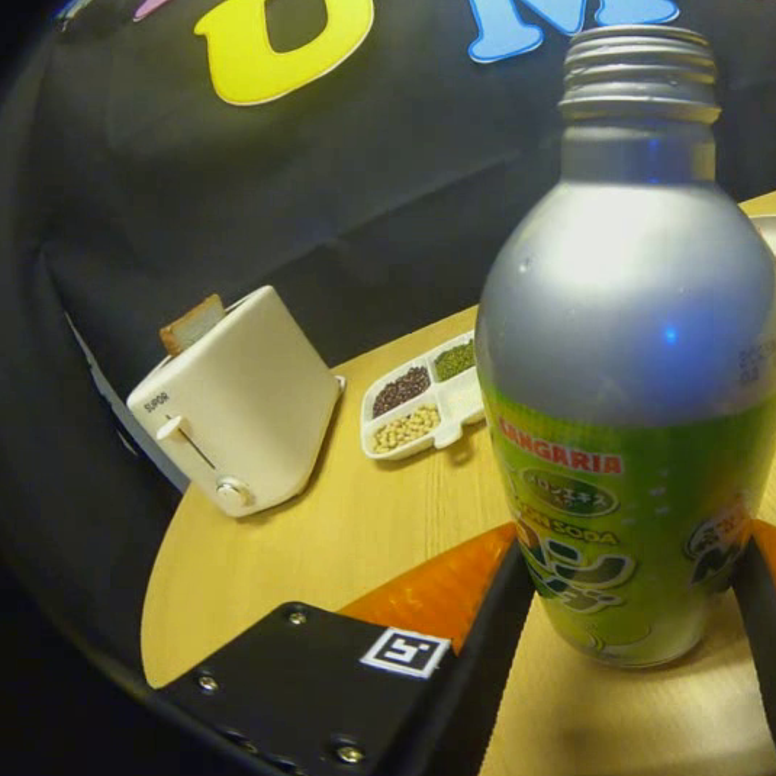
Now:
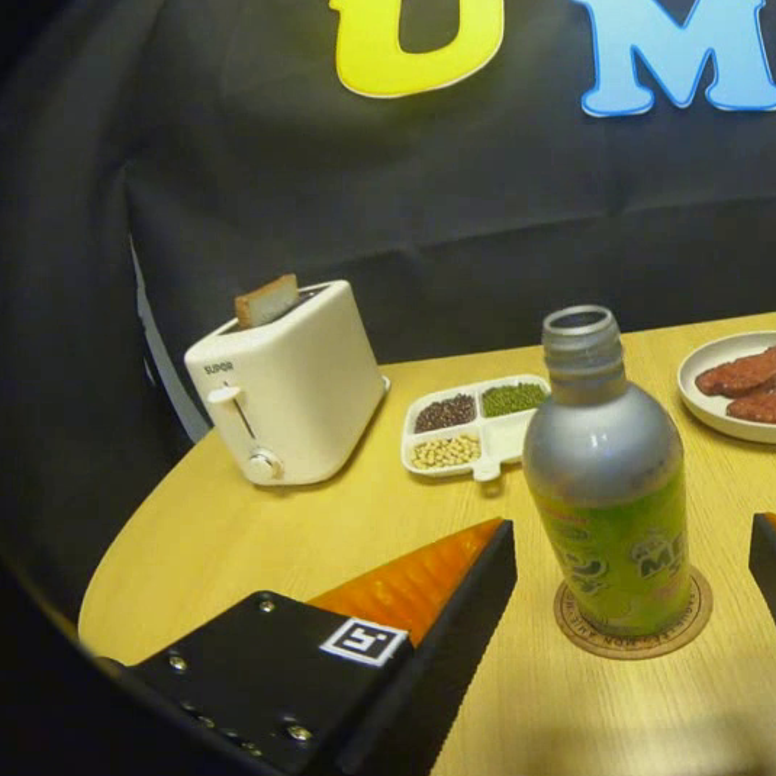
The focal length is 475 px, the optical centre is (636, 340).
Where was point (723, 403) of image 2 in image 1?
hidden
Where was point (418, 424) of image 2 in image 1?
[375, 409]
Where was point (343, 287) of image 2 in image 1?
[266, 292]
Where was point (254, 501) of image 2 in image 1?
[240, 535]
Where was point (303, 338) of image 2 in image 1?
[231, 349]
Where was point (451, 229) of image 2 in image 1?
[365, 209]
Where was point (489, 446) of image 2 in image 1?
[447, 409]
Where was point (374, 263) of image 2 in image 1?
[298, 264]
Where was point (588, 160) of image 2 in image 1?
[489, 106]
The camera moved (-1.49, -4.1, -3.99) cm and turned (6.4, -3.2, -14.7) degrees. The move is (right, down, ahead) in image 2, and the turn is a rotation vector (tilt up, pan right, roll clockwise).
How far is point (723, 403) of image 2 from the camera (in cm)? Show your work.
Same point in image 1: hidden, so can't triangulate
Depth ≈ 42.6 cm
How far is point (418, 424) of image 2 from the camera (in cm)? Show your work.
Same point in image 1: (375, 409)
Lens distortion: too large to triangulate
Depth ≈ 43.5 cm
